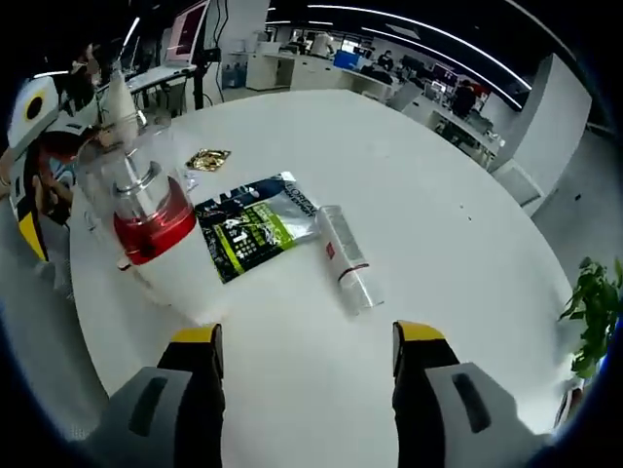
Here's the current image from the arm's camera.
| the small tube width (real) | 1.3 in |
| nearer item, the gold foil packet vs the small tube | the small tube |
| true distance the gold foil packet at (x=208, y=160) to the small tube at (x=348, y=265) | 10.8 in |
